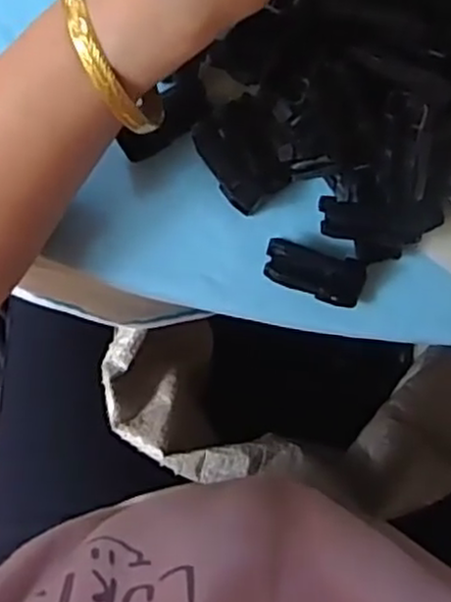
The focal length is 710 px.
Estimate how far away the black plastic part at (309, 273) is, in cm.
32.9
